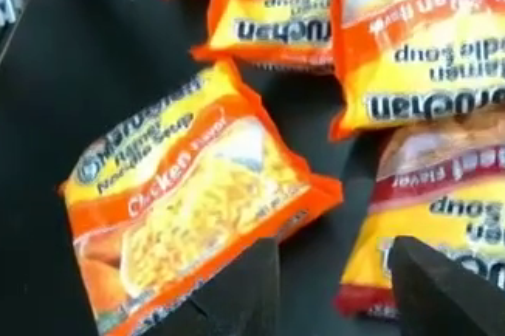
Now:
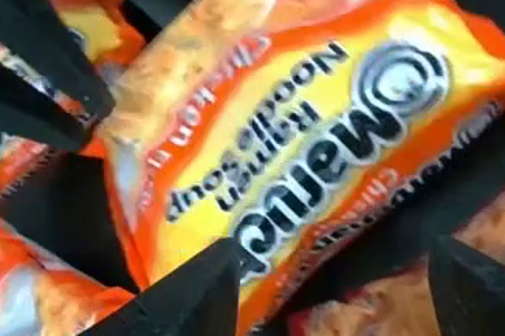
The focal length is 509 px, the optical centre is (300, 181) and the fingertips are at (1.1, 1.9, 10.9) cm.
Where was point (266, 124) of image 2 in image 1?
out of view
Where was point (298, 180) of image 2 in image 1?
out of view
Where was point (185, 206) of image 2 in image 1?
[445, 210]
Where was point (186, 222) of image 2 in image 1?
[436, 218]
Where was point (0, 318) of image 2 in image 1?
[227, 143]
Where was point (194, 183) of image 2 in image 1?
[461, 199]
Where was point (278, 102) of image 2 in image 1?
out of view
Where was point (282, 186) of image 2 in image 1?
out of view
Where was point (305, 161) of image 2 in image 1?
out of view
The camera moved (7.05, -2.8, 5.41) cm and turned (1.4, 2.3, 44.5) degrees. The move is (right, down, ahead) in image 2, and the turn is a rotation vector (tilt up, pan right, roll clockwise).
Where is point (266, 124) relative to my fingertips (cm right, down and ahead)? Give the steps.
Match in image 1: out of view, so can't triangulate
Depth ≈ 13.8 cm
Right of the camera = (x - centre x) · depth / focal length = (266 - 300) · 13.8 / 509 = -0.9 cm
Down from the camera = (y - centre y) · depth / focal length = (124 - 181) · 13.8 / 509 = -1.5 cm
From the fingertips = (right, down, depth) - fingertips = (-0.9, -1.5, 13.8) - (1.1, 1.9, 10.9) = (-2.0, -3.4, 2.9) cm
Is that point where the fingertips would close? no
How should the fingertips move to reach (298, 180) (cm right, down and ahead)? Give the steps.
Match in image 1: out of view, so can't triangulate
Depth ≈ 13.3 cm
Right of the camera = (x - centre x) · depth / focal length = (298 - 300) · 13.3 / 509 = -0.1 cm
Down from the camera = (y - centre y) · depth / focal length = (180 - 181) · 13.3 / 509 = 0.0 cm
From the fingertips = (right, down, depth) - fingertips = (-0.1, 0.0, 13.3) - (1.1, 1.9, 10.9) = (-1.2, -1.9, 2.4) cm
Is that point where the fingertips would close? no
